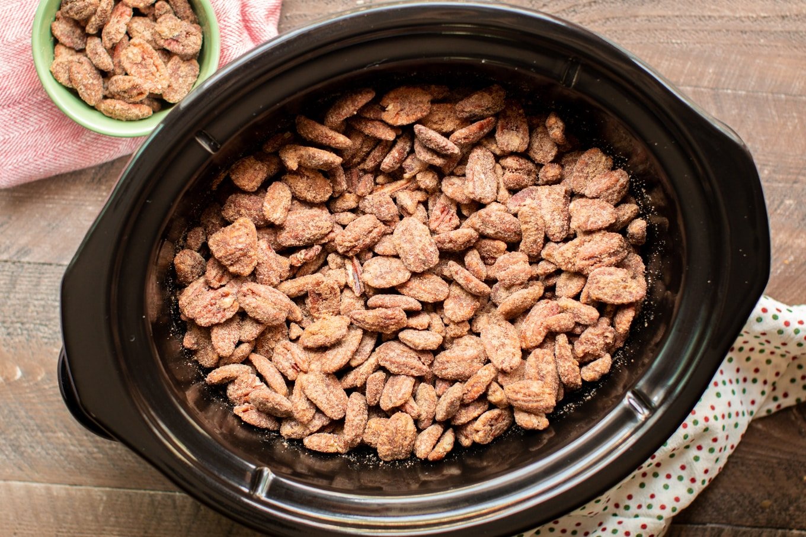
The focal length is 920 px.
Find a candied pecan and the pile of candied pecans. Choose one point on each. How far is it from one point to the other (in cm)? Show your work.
Candied pecan: pixel (615, 286), depth ~ 49.8 cm
Pile of candied pecans: pixel (412, 272), depth ~ 52.0 cm
Offset in the image plane ~ 10.9 cm
Depth offset = 52.0 - 49.8 = 2.2 cm
Distance = sqrt(offset in the image plane**2 + depth offset**2) = sqrt(10.9**2 + 2.2**2) = 11.1 cm
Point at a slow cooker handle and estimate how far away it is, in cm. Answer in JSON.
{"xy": [74, 399], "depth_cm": 51.6}
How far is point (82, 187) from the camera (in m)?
0.602
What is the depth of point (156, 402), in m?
0.470
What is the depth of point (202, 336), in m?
0.515
